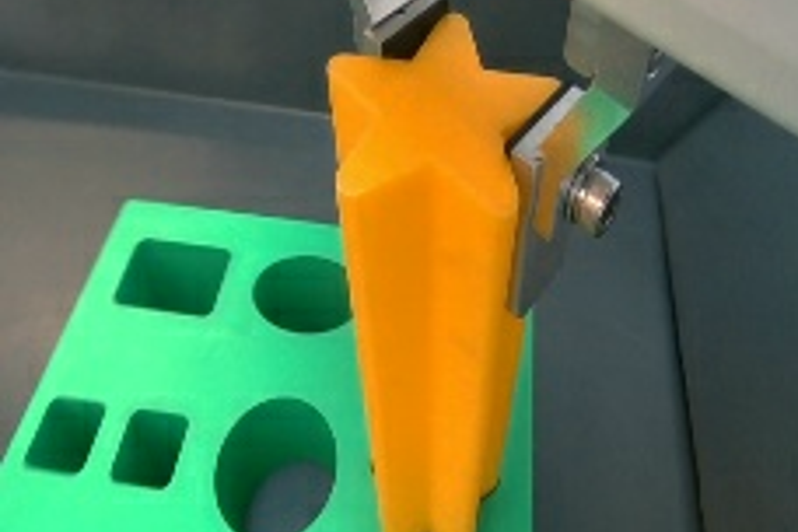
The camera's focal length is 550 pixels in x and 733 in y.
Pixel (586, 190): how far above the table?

It's 19.8 cm up.

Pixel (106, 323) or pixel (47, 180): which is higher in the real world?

Pixel (106, 323) is higher.

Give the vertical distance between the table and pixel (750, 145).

It's 5.8 cm up.

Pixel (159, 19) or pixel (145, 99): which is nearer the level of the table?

Pixel (145, 99) is lower.

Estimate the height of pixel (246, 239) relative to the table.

It's 5.1 cm up.

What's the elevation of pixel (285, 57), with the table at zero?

Its height is 3.3 cm.

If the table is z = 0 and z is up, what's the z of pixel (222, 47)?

It's 3.4 cm up.

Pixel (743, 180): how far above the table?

It's 5.1 cm up.

